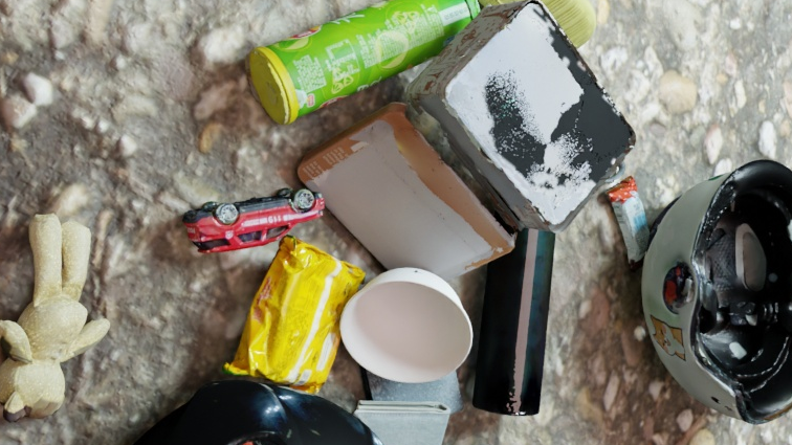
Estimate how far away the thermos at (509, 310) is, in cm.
96.4
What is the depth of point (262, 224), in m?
0.806
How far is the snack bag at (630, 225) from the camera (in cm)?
106.5
